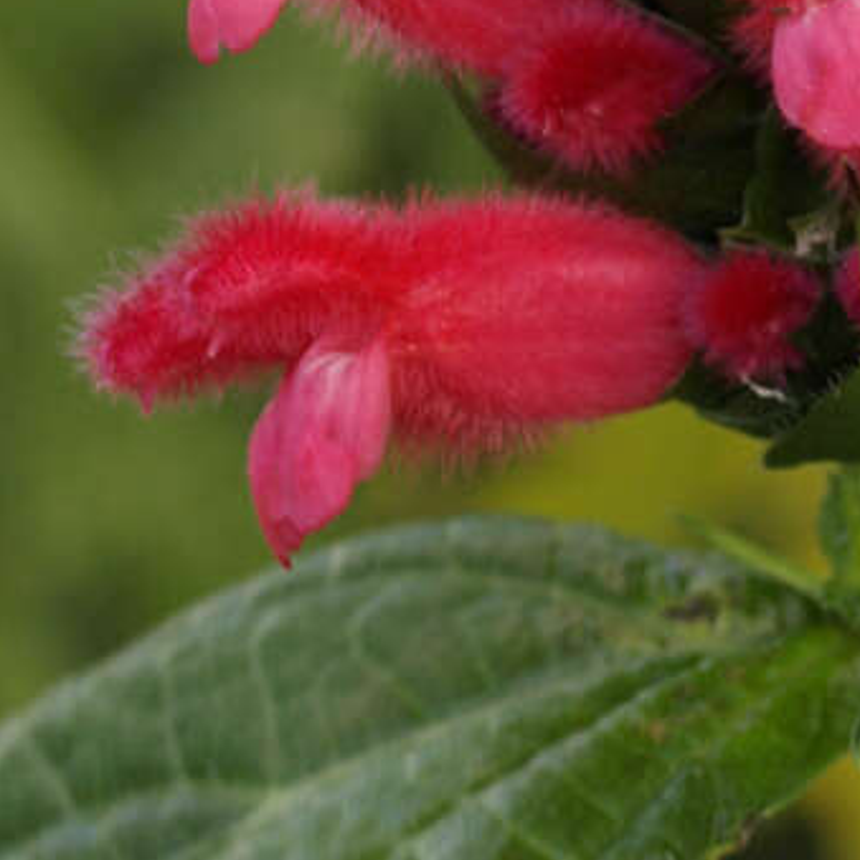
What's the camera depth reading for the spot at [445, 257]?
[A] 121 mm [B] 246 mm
[B] 246 mm
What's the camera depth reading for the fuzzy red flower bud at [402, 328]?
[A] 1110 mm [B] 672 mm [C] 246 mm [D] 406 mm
[C] 246 mm
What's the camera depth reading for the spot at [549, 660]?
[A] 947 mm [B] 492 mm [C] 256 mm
[C] 256 mm
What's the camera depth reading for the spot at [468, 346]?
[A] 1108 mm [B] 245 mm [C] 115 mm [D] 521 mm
[B] 245 mm
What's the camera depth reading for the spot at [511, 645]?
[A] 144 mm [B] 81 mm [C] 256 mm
[C] 256 mm
